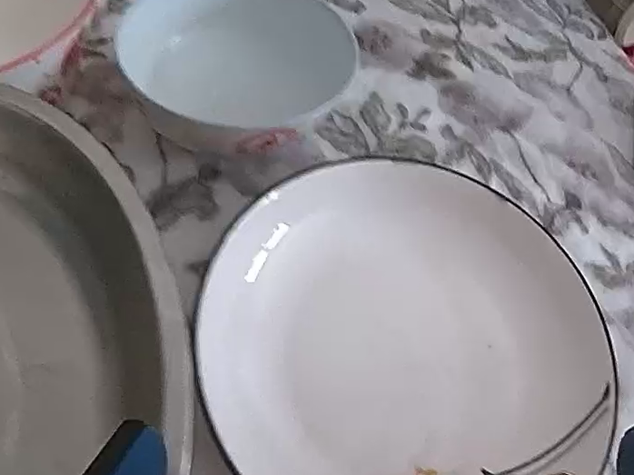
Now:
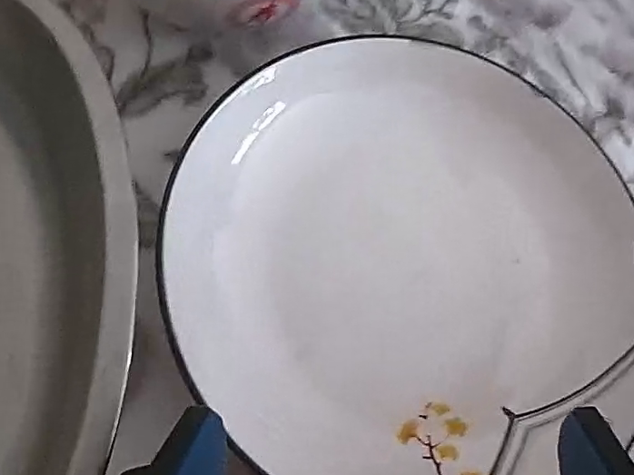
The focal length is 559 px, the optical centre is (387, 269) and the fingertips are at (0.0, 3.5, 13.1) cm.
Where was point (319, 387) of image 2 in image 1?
[328, 458]
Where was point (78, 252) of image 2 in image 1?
[133, 357]
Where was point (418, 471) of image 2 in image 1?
out of view
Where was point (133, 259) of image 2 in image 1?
[186, 365]
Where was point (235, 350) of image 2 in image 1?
[260, 431]
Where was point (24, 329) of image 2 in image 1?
[87, 418]
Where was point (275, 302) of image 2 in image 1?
[289, 391]
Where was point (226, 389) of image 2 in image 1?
[256, 463]
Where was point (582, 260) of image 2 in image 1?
[545, 343]
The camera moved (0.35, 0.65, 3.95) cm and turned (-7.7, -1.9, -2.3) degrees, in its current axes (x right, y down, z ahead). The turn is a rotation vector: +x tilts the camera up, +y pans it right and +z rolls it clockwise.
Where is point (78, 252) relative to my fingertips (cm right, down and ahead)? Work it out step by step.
Match in image 1: (133, 357)
Lens distortion: too large to triangulate
Estimated depth ≈ 12.6 cm
Right of the camera ≈ -7.8 cm
Down from the camera ≈ -0.4 cm
Offset = (right, down, depth) - fingertips = (-7.8, -0.4, 12.6) - (0.0, 3.5, 13.1) = (-7.8, -3.9, -0.5) cm
If I closed now, would that point be between the fingertips? no
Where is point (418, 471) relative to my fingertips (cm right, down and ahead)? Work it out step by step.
Match in image 1: out of view, so can't triangulate
Estimated depth ≈ 16.9 cm
Right of the camera ≈ 1.0 cm
Down from the camera ≈ 6.4 cm
Offset = (right, down, depth) - fingertips = (1.0, 6.4, 16.9) - (0.0, 3.5, 13.1) = (1.0, 2.9, 3.8) cm
If I closed now, would that point be between the fingertips? no
